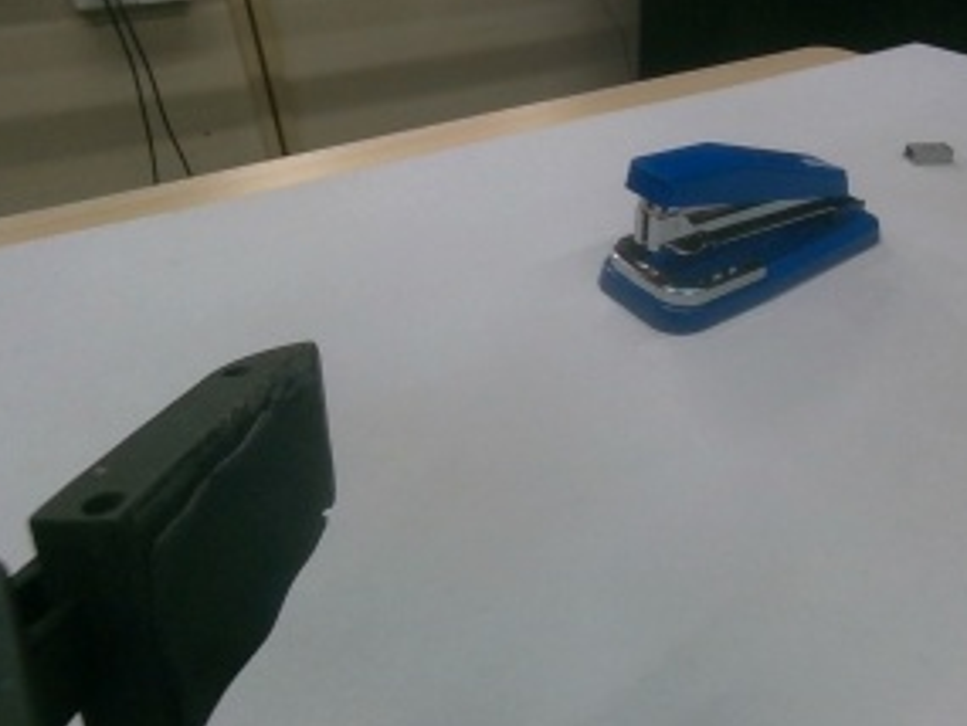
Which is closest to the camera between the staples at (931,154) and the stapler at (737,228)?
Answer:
The stapler.
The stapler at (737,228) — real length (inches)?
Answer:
About 4.5 inches.
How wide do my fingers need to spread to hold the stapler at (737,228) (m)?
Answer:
About 0.067 metres.
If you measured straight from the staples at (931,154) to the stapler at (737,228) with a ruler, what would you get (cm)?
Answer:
About 18.9 centimetres.
